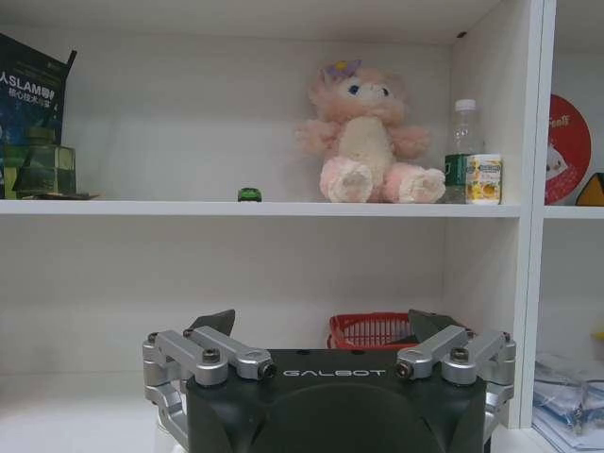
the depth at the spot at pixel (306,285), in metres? 0.770 metres
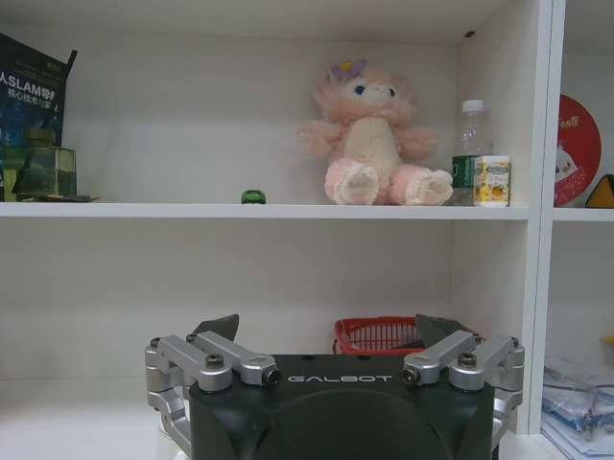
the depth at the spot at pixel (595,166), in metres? 0.718 metres
